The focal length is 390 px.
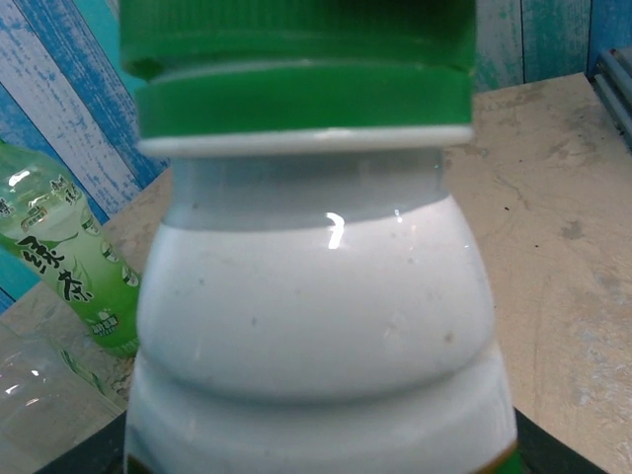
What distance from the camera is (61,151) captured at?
1.981 ft

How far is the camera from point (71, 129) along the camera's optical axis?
0.620 m

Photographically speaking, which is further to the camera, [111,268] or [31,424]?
[111,268]

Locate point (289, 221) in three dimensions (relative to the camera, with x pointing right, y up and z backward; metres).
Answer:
(-0.004, 0.003, -0.062)

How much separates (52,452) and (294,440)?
23.2 cm

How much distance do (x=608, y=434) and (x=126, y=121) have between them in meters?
0.787

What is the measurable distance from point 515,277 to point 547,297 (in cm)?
2.6

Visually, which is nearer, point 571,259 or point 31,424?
point 31,424

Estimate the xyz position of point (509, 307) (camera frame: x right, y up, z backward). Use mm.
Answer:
(129, -47, -258)

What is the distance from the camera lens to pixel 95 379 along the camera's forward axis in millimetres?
249

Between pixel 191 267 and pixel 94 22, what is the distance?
2.640ft

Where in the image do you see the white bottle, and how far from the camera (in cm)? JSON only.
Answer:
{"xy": [317, 327], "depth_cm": 5.7}

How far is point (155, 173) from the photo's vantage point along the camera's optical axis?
76.1cm

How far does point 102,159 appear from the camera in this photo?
663 mm

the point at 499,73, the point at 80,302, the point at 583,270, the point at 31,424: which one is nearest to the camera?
the point at 31,424

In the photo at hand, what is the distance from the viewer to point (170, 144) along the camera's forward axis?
63 mm

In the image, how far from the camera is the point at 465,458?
0.199 ft

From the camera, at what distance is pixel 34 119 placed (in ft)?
1.876
